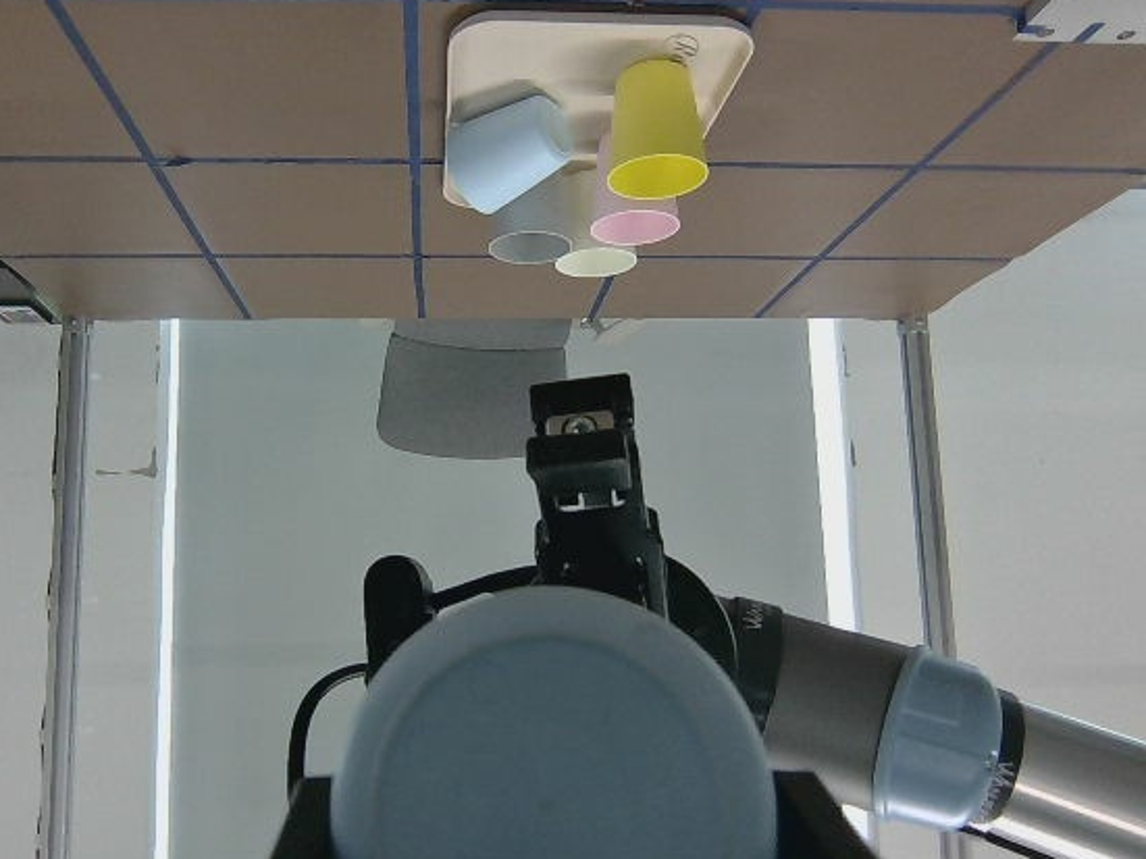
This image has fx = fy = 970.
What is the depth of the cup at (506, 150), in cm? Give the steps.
Real size ≈ 10.3 cm
Edges: (454, 182), (563, 117)
Size in the image = sqrt((563 - 454)^2 + (182 - 117)^2) = 127 px
Distance from the camera = focal length * real size / size in the image = 970 * 10.3 / 127 = 78.7 cm
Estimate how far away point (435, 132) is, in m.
0.836
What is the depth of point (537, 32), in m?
0.689
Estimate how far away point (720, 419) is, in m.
2.465
